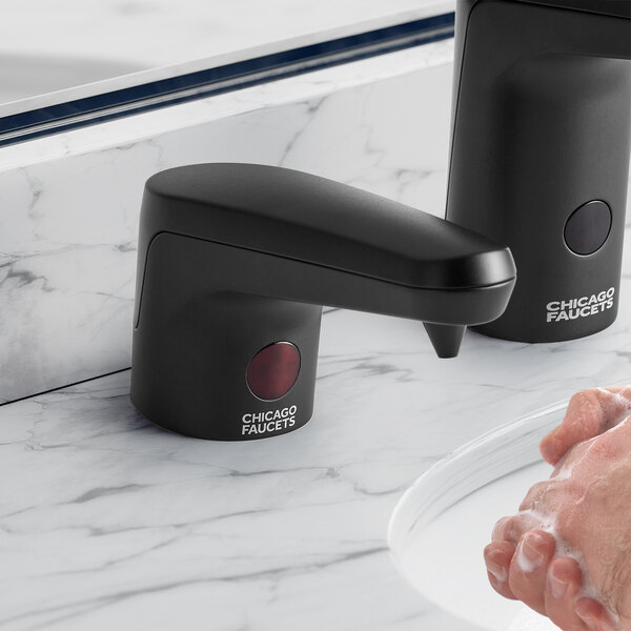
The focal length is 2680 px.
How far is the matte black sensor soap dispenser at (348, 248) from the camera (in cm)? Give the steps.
Edge pixels: (135, 287), (514, 287)
Real span: about 14.4 cm
Span in the image = 514 - 135 = 379 px
Depth = focal length * real span / span in the image = 2680 * 14.4 / 379 = 101.8 cm
